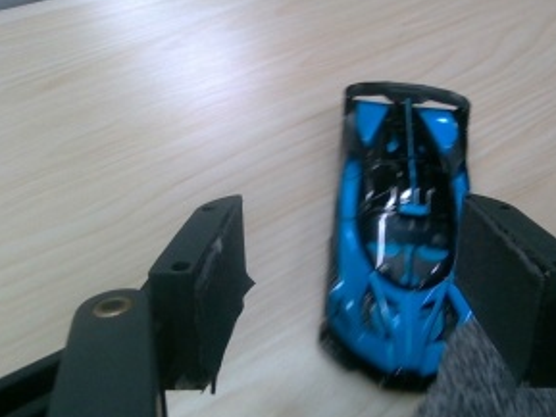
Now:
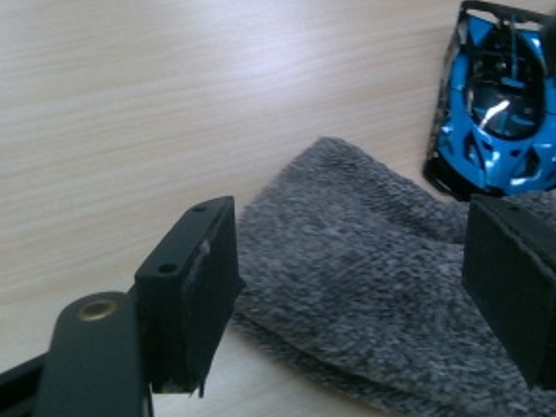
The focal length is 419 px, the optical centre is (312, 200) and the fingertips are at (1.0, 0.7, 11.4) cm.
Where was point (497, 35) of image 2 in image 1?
[391, 126]
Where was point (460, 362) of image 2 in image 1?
out of view
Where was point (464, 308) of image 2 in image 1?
out of view
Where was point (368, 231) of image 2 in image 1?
out of view
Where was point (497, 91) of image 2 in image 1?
[395, 220]
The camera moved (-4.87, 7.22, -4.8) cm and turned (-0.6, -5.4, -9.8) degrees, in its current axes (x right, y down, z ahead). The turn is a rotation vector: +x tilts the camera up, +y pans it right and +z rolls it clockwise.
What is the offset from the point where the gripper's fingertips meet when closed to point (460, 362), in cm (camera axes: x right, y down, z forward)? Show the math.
In image 1: out of view, so can't triangulate
Estimated depth ~ 15.5 cm
Right of the camera = (x - centre x) * depth / focal length = (460 - 312) * 15.5 / 419 = 5.5 cm
Down from the camera = (y - centre y) * depth / focal length = (362 - 200) * 15.5 / 419 = 6.0 cm
From the fingertips = (right, down, depth) - fingertips = (5.5, 6.0, 15.5) - (1.0, 0.7, 11.4) = (4.5, 5.3, 4.1) cm
Is that point where the fingertips would close? no
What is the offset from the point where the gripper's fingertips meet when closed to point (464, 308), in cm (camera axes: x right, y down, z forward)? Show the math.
In image 1: out of view, so can't triangulate
Estimated depth ~ 16.3 cm
Right of the camera = (x - centre x) * depth / focal length = (464 - 312) * 16.3 / 419 = 5.9 cm
Down from the camera = (y - centre y) * depth / focal length = (308 - 200) * 16.3 / 419 = 4.2 cm
From the fingertips = (right, down, depth) - fingertips = (5.9, 4.2, 16.3) - (1.0, 0.7, 11.4) = (4.9, 3.5, 4.9) cm
Is that point where the fingertips would close? no
